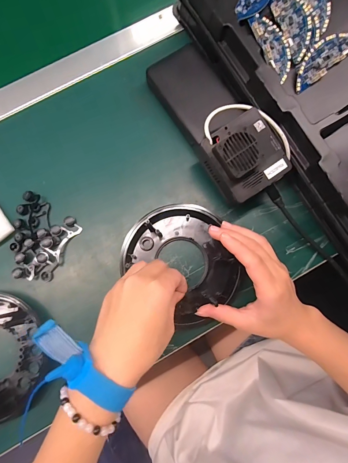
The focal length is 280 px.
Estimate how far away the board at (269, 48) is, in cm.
32.2
